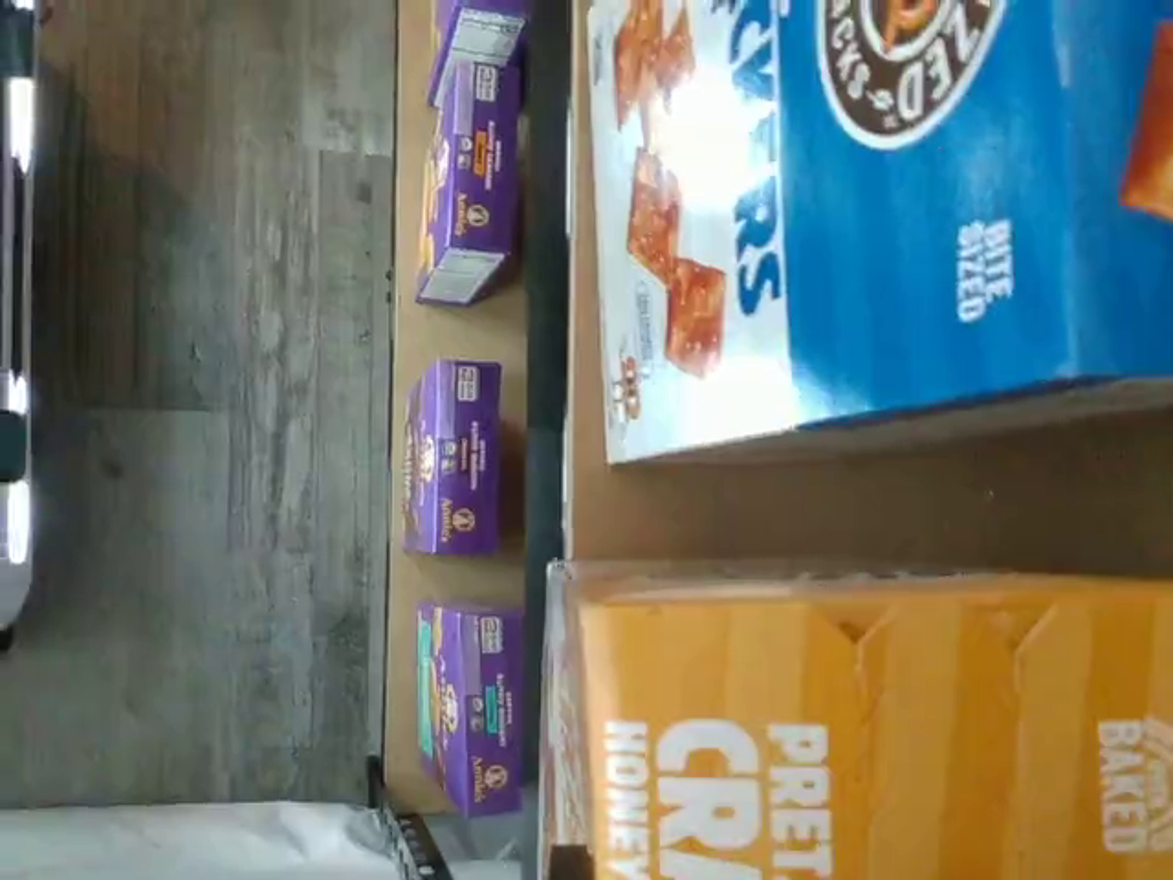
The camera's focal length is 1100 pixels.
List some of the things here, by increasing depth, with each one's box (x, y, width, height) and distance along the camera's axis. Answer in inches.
blue snack box: [590, 0, 583, 462], 8.0 in
purple box: [418, 601, 104, 215], 30.5 in
purple box: [403, 359, 99, 197], 30.7 in
purple box: [416, 64, 105, 240], 31.6 in

